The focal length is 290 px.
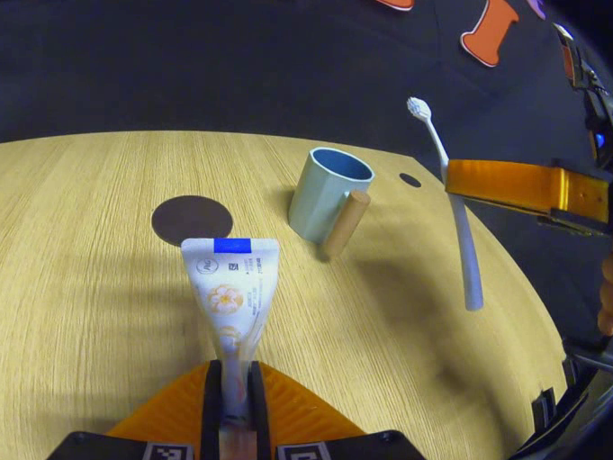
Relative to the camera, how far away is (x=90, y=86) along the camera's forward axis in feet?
1.03

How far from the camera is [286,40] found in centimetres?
37.2

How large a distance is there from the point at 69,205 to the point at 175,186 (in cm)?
13.7

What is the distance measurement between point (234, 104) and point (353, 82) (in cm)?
22.9

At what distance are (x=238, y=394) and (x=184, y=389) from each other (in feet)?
0.07

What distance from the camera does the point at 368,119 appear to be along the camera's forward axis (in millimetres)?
568

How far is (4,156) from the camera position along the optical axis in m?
0.26

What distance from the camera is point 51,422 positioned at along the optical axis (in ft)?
0.31

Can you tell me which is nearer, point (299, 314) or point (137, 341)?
point (137, 341)

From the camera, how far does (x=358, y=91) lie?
499 mm

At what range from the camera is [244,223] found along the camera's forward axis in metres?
0.32

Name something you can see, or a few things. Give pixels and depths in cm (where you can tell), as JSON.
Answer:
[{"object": "dark round coaster", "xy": [192, 219], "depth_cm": 29.8}, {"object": "light blue cup", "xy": [329, 193], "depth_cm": 29.4}, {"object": "toothpaste", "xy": [232, 293]}, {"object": "desktop", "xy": [18, 319], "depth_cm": 13.7}, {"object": "toothbrush", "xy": [462, 229]}]

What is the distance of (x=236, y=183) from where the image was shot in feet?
1.24

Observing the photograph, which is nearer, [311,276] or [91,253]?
[91,253]

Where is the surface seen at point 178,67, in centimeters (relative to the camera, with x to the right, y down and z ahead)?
(-18.0, -30.0, 35.5)

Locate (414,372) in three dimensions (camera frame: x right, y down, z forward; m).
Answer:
(0.120, 0.156, 0.246)

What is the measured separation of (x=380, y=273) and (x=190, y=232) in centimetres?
22.6

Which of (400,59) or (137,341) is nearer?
(137,341)
